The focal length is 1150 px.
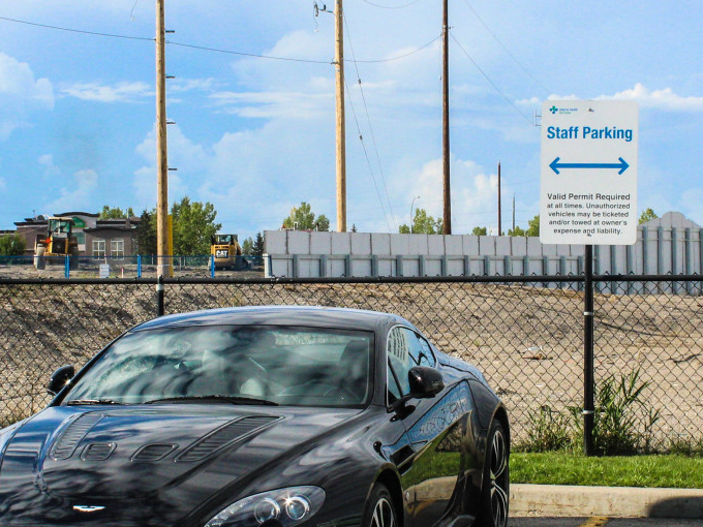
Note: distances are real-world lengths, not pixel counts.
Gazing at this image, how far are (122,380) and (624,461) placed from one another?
4.51m

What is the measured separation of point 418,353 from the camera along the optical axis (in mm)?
6580

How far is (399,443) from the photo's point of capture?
207 inches

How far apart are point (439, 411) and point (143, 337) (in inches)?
63.9

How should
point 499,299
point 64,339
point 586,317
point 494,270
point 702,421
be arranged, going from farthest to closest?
point 494,270
point 499,299
point 64,339
point 702,421
point 586,317

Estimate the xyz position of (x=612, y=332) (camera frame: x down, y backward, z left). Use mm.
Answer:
(1971, -32748, -7504)

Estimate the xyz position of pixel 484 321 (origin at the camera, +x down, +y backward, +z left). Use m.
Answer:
(1.65, -32.36, -3.75)

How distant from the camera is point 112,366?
6.00m

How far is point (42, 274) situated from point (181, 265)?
39.7 ft

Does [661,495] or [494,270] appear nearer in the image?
[661,495]

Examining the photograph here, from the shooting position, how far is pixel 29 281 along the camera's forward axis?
10869 millimetres

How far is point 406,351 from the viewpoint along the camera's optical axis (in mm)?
6359

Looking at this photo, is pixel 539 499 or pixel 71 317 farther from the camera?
pixel 71 317

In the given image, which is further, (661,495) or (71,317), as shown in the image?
(71,317)

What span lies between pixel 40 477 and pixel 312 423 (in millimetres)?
1189

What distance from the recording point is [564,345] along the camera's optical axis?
28.6 metres

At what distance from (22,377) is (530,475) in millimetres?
13145

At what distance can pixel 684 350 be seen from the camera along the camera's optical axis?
2635 cm

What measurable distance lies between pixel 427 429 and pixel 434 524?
0.48 metres

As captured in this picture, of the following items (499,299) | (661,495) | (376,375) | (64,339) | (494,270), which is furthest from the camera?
(494,270)

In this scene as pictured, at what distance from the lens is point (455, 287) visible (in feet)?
125

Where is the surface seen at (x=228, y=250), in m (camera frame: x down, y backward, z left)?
(-0.84, -78.00, 8.17)

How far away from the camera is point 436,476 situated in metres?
5.73
